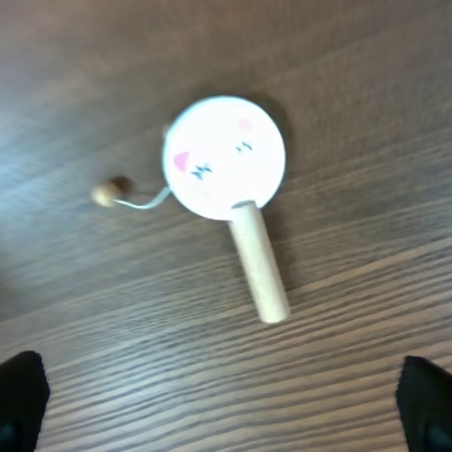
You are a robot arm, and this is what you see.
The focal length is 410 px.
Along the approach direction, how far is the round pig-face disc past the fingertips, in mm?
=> 93
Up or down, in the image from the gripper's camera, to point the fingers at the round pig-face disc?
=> up
